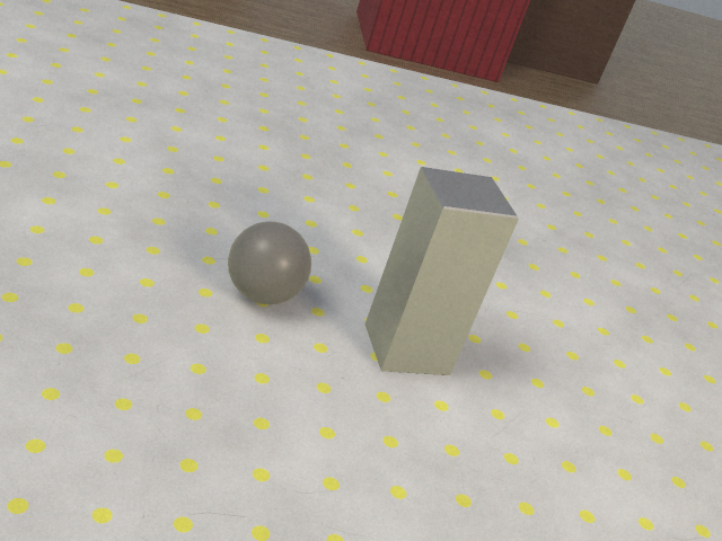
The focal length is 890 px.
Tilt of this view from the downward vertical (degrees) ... 58
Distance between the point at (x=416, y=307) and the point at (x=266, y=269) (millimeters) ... 76
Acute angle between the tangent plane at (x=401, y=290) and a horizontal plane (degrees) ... 90
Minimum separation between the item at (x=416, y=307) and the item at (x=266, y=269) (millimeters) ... 36
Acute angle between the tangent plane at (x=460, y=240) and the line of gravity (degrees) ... 0
